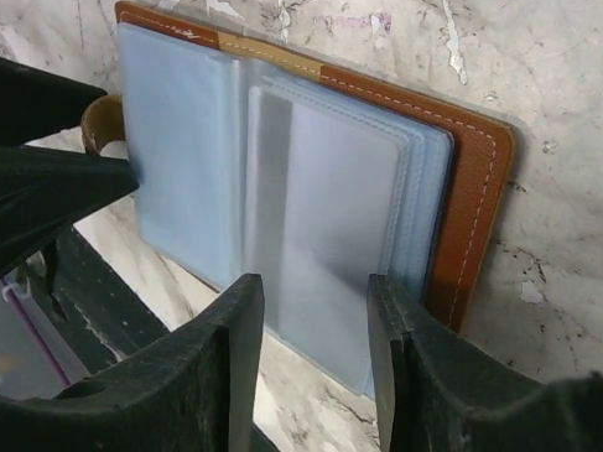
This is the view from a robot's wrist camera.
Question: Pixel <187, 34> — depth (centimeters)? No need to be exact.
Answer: 18 centimetres

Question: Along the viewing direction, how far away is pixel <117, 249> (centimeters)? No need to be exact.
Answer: 30 centimetres

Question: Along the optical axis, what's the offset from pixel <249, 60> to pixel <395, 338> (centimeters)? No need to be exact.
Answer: -7 centimetres

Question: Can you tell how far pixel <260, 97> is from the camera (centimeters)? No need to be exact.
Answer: 16 centimetres

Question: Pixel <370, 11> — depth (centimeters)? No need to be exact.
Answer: 13 centimetres

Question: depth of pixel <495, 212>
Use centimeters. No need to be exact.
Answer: 12 centimetres

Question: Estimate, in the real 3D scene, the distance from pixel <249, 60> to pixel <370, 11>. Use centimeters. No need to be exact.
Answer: 5 centimetres

